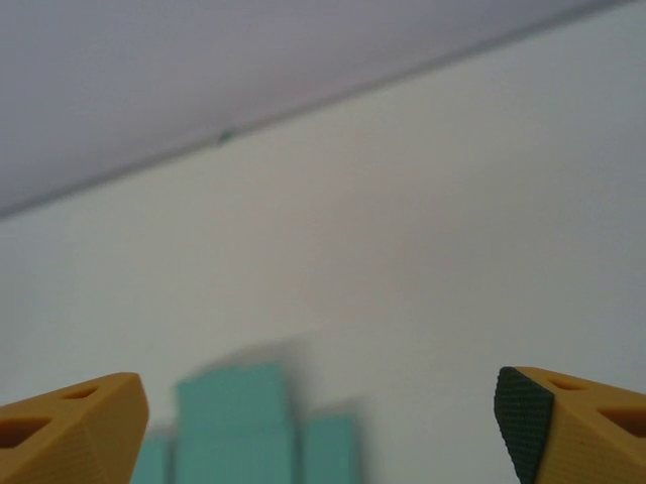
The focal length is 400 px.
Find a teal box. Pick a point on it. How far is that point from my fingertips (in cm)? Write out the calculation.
Where the fingertips would meet: pixel (329, 391), depth ~ 9.4 cm
Teal box: pixel (330, 449), depth ~ 24.1 cm
Ahead = object depth - fingertip depth = 24.1 - 9.4 = 14.7 cm
Right of the fingertips ~ 0.2 cm
Down from the fingertips ~ 9.2 cm
Total distance = sqrt(ahead**2 + right**2 + down**2) = sqrt(14.7**2 + 0.2**2 + 9.2**2) = 17.3 cm
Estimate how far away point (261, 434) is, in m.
0.262
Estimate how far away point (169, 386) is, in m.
0.306
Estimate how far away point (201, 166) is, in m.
0.437
